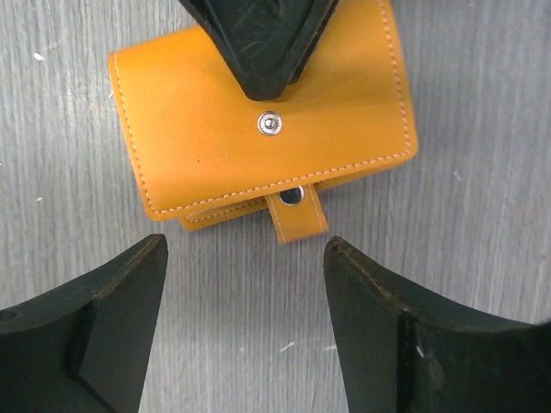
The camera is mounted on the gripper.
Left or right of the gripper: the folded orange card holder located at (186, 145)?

Left

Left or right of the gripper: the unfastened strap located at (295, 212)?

Right

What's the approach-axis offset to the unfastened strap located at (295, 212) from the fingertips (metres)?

Approx. 0.013 m

